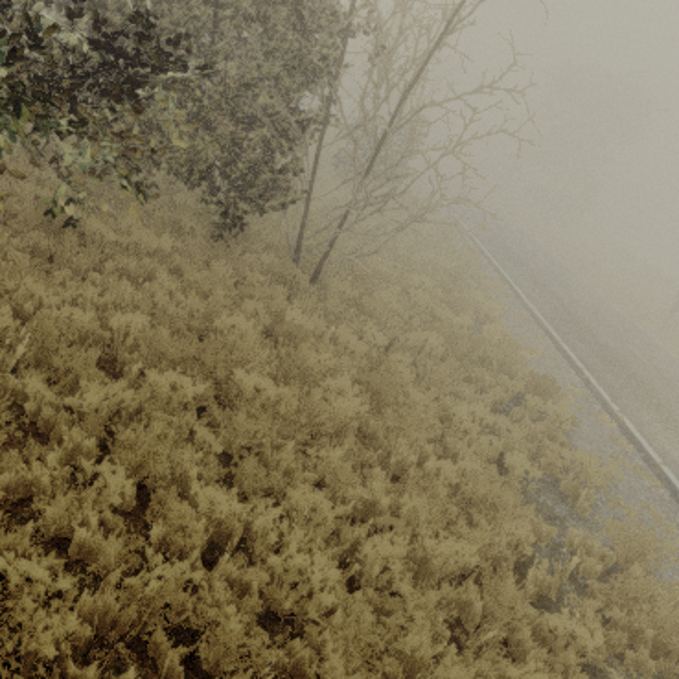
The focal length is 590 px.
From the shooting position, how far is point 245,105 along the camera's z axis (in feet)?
32.0

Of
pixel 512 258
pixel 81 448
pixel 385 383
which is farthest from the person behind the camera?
pixel 512 258

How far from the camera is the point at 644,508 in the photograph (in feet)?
31.6

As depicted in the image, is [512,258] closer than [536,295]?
No

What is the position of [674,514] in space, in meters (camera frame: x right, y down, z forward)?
(5.39, 2.79, 10.00)

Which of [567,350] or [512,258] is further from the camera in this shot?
[512,258]

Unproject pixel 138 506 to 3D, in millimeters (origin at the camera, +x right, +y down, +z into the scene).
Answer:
(-1761, 1450, 5171)

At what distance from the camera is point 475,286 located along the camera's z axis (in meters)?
17.6

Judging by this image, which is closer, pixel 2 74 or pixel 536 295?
pixel 2 74

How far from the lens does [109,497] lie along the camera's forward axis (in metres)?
4.69

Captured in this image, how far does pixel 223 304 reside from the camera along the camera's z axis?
28.0 feet

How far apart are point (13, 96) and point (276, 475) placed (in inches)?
175

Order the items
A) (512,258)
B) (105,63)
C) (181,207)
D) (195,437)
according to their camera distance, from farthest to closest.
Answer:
(512,258) → (181,207) → (105,63) → (195,437)

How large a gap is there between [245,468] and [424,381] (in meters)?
4.46

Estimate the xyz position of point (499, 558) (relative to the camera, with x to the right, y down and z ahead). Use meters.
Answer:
(1.78, 2.43, 6.87)

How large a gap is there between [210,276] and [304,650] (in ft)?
18.4

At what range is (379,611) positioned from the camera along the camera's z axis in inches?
209

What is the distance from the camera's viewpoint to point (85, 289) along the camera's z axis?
7412 mm

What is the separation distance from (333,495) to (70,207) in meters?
4.27

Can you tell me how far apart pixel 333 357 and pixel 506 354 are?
5048 millimetres

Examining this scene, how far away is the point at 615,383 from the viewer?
48.8 ft

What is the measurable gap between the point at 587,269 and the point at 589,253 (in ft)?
38.4
